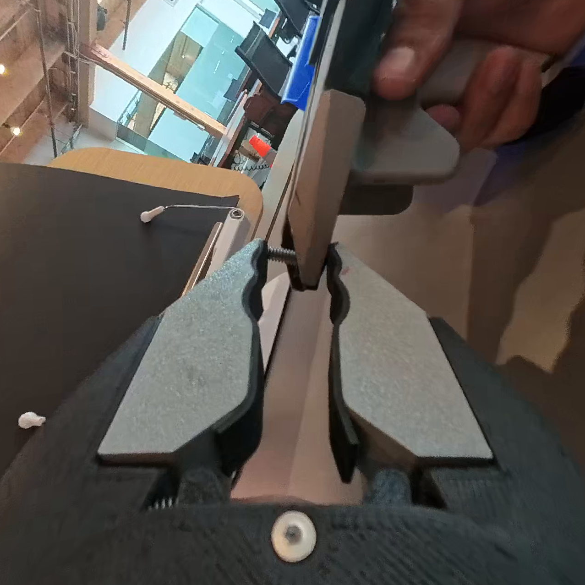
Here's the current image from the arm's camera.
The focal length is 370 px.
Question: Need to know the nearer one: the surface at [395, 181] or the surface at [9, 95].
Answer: surface at [395, 181]

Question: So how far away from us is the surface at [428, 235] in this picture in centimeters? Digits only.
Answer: 23.1

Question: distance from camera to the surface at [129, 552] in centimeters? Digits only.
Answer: 5.0

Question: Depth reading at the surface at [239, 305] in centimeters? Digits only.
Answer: 9.9

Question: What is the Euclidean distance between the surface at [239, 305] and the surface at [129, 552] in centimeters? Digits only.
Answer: 5.8

